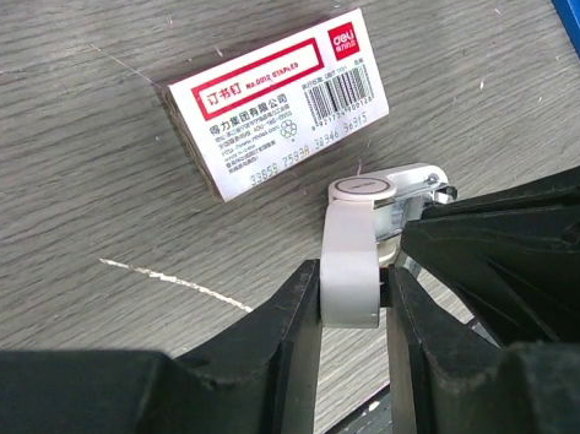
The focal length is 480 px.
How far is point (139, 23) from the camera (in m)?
0.14
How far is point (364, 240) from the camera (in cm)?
13.8
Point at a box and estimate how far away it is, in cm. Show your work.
Position in the image: (280, 98)
Edge pixels: (261, 47), (306, 159)
Span in the image = √((306 − 261)² + (159 − 47)²) = 121 px
True span ≈ 3.7 cm
Depth = focal length × true span ÷ span in the image = 480 × 3.7 ÷ 121 = 14.7 cm
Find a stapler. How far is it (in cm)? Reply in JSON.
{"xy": [574, 6], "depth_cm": 24.0}
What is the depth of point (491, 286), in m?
0.15
